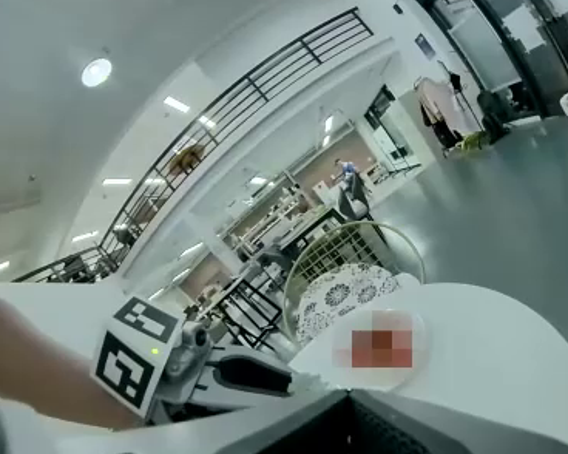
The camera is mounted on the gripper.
Prompt: What is the depth value of the plate at (412, 355)? Use a full sentence.
Response: The distance between the lens and the plate at (412, 355) is 0.22 meters.

Prompt: Between the spot at pixel (409, 122) and the spot at pixel (442, 223), what's closest to the camera? Use a full sentence.
Response: Looking at the spot at pixel (409, 122) and the spot at pixel (442, 223), what sits nearer the lens is the spot at pixel (442, 223).

Prompt: distance from the plate at (412, 355) to the spot at pixel (235, 289)? Use a full sentence.
Response: Between the plate at (412, 355) and the spot at pixel (235, 289), the distance is 2.81 meters.

Prompt: Please give distance of the spot at pixel (377, 139) from the spot at pixel (539, 209). Use a full sentence.
Response: The real-world distance between the spot at pixel (377, 139) and the spot at pixel (539, 209) is approximately 5.10 meters.

